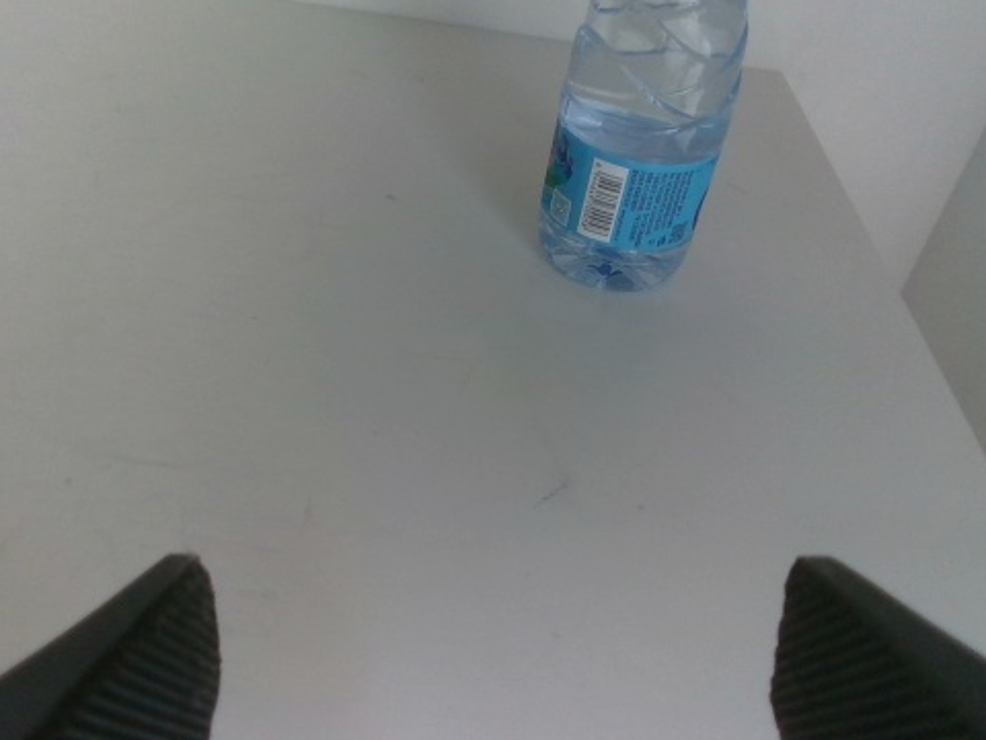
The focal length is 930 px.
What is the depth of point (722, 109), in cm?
35.0
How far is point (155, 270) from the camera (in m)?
0.364
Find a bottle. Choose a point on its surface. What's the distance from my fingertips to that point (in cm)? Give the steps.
Where the fingertips would meet: pixel (505, 615), depth ≈ 11.9 cm
Bottle: pixel (648, 99), depth ≈ 33.9 cm
Forward = object depth - fingertip depth = 33.9 - 11.9 = 22.0 cm
Right of the fingertips ≈ 6.4 cm
Down from the fingertips ≈ -12.9 cm
Straight-line distance = √(forward² + right² + down²) = √(22.0² + 6.4² + (-12.9)²) = 26.3 cm
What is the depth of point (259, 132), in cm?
45.5
